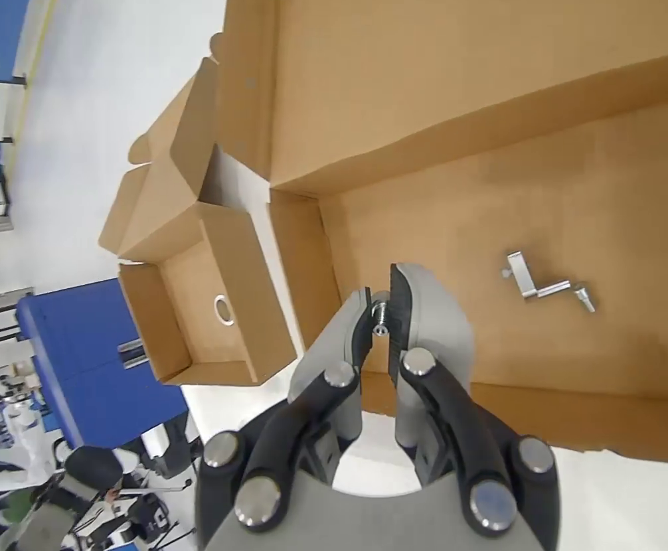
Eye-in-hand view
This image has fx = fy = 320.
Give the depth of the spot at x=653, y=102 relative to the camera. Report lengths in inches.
6.4
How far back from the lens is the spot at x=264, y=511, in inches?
2.1
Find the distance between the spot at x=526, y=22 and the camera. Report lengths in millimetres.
159
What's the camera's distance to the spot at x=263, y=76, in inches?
11.8
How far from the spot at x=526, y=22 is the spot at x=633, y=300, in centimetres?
18.9
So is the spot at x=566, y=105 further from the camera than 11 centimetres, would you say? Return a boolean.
true
